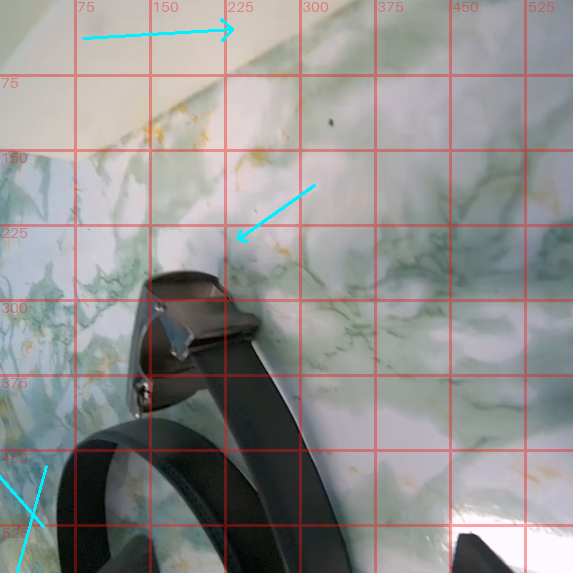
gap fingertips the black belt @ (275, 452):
0.066 m.
